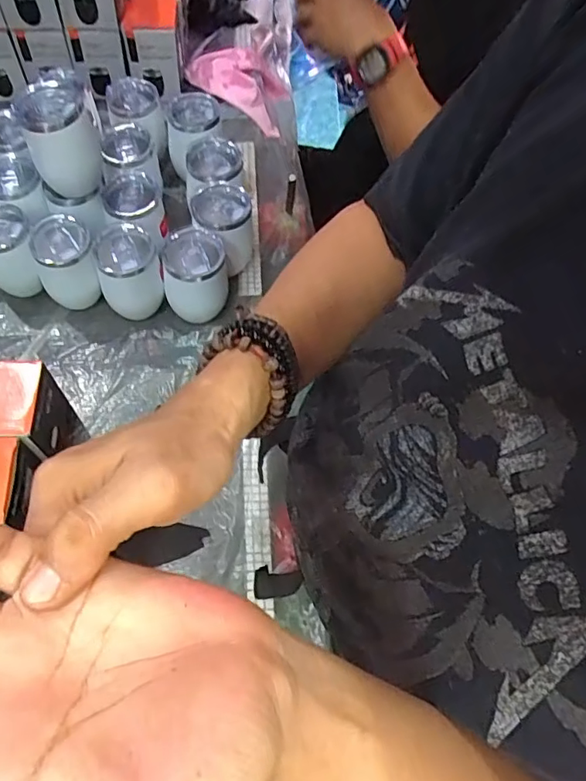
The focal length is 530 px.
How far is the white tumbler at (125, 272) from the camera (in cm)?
71.2
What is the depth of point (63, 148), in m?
0.629
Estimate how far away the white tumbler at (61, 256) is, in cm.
72.1
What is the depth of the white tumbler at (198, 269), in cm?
70.8
